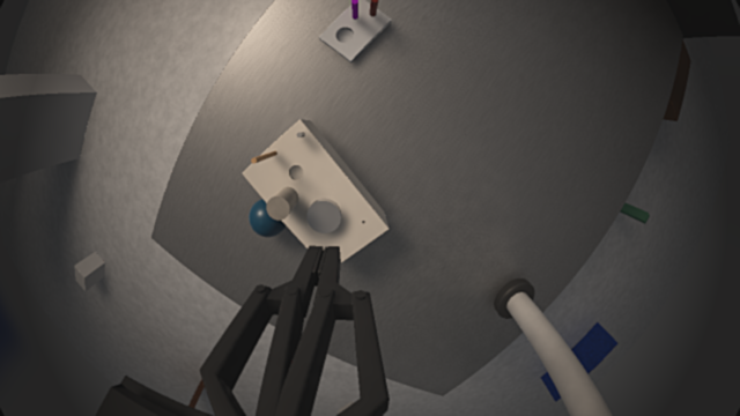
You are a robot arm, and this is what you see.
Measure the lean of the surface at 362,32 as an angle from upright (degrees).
90 degrees
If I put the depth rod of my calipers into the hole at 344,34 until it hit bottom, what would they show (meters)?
0.008 metres
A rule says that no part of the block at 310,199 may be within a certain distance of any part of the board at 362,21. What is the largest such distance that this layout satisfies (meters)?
0.098 metres
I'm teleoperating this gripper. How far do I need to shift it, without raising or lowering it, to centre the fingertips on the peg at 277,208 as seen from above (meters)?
0.067 metres
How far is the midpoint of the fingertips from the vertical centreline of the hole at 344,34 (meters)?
0.200 metres
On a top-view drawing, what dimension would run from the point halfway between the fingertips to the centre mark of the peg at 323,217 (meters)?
0.041 metres
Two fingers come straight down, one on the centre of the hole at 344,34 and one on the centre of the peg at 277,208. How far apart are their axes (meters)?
0.223 metres
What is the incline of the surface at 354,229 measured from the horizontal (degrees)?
0 degrees
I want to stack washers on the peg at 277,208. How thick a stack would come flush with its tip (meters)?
0.044 metres
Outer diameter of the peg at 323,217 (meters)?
0.041 metres
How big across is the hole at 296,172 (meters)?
0.018 metres
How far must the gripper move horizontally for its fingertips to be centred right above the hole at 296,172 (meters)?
0.057 metres
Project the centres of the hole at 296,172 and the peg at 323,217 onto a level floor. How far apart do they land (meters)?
0.061 metres
